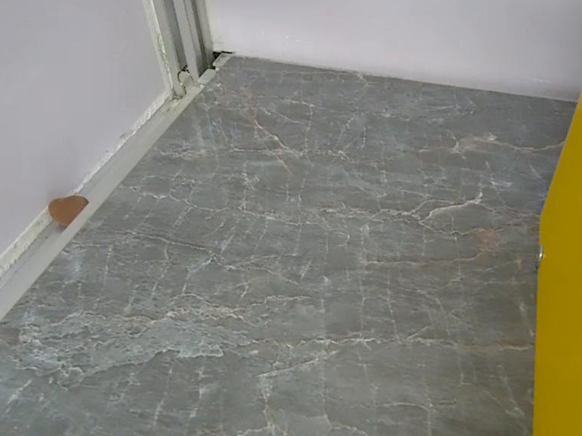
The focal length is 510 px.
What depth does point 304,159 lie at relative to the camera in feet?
1.117

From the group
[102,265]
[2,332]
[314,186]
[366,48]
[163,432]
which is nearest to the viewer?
[163,432]

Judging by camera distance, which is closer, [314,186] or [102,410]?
[102,410]

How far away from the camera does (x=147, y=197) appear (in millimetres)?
324

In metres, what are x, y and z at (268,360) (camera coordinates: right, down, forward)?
(-0.009, 0.061, 0.227)

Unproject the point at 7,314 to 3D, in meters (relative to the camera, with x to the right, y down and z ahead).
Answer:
(-0.138, 0.046, 0.265)

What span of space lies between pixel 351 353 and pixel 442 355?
0.133 ft

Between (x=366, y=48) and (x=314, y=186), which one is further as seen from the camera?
(x=366, y=48)

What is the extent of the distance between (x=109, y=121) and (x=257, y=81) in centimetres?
11.3

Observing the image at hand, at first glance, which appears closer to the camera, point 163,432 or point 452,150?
point 163,432

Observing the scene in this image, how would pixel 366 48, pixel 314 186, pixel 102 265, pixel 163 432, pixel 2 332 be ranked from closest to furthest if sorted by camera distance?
1. pixel 163 432
2. pixel 2 332
3. pixel 102 265
4. pixel 314 186
5. pixel 366 48

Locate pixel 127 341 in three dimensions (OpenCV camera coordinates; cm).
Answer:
(-7.5, 5.5, 24.3)

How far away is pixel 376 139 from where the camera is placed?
1.148ft

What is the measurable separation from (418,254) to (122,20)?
28.4cm

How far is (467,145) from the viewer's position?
33.8 cm

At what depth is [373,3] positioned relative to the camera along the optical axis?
0.424 m

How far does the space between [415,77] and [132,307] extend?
0.986 feet

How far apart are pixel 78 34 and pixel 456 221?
27.8cm

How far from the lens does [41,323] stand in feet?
0.845

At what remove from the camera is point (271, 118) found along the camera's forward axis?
1.241 ft

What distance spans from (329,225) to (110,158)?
7.66 inches

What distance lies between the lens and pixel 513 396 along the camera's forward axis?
0.200 meters

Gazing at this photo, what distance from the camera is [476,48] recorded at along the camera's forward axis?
1.357 ft
